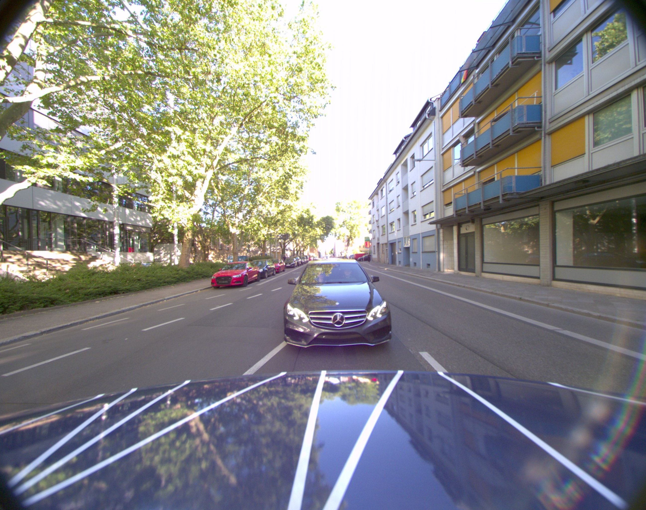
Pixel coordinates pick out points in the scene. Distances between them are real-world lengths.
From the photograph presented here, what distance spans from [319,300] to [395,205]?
27655 millimetres

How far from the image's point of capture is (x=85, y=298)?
26.9 ft

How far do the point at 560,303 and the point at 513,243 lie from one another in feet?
23.4

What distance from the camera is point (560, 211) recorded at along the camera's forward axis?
8.50m

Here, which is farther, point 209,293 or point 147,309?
point 209,293

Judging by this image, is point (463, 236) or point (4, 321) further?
point (463, 236)

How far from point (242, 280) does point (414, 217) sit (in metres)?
18.1

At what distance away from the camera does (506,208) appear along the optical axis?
1073 cm

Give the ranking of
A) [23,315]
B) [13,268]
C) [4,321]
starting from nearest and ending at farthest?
[4,321], [23,315], [13,268]

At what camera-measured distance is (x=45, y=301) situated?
276 inches

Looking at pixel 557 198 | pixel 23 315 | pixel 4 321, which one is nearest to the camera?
pixel 4 321

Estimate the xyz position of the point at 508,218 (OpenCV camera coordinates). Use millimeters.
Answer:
(8885, -1870, 10968)

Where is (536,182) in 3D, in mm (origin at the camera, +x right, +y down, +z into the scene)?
(8449, -2984, 9016)

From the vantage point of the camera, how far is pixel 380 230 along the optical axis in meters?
37.1

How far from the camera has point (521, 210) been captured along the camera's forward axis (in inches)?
401

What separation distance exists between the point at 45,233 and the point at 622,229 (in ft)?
130

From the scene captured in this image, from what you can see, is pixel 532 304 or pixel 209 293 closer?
pixel 532 304

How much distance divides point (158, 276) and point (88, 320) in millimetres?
6405

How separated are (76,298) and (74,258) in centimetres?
1053

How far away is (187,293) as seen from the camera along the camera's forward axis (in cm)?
1131

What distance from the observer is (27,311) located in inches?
265

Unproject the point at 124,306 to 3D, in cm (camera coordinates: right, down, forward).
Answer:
(-723, 179, 821)

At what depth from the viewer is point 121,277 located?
10780 mm
